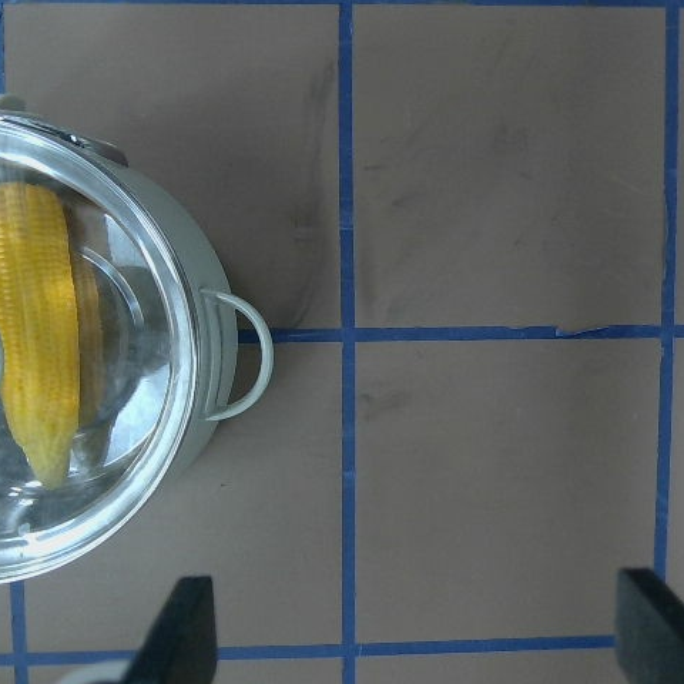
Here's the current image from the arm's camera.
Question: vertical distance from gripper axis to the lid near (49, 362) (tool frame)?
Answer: up 26mm

